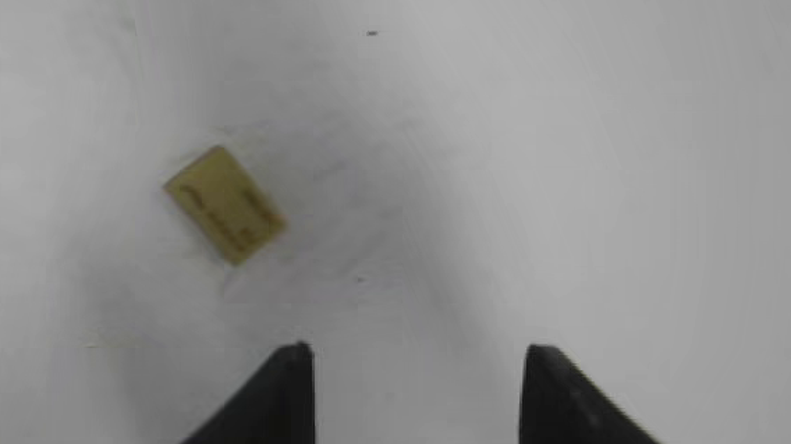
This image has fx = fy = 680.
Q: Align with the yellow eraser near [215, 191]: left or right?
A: left
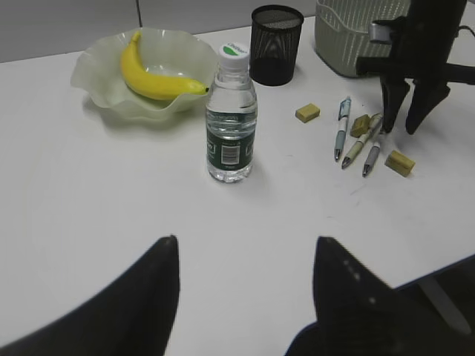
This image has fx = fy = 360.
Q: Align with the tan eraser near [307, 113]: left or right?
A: right
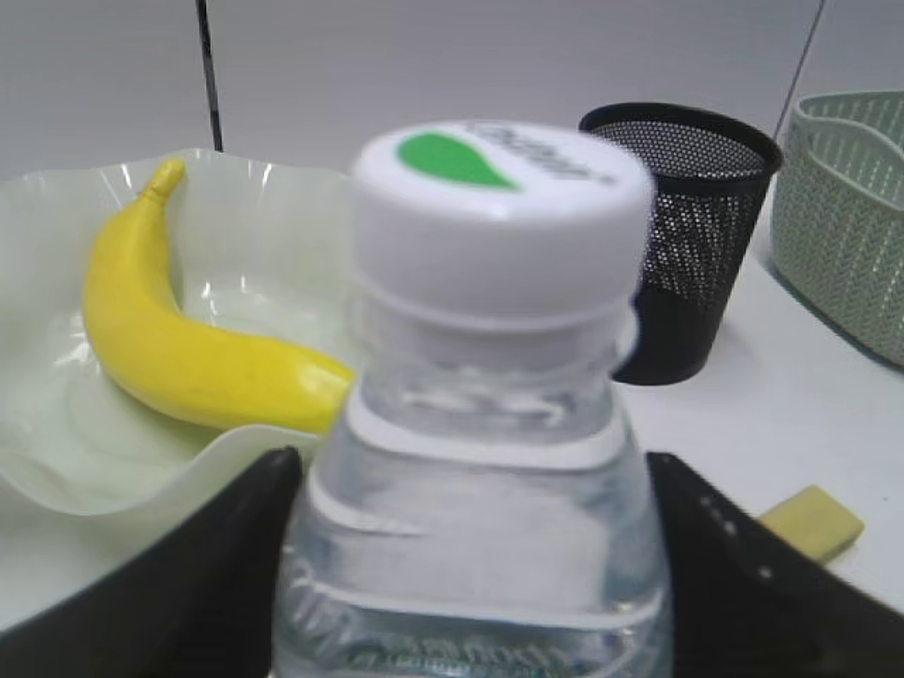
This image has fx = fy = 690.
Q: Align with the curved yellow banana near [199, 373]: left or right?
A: left
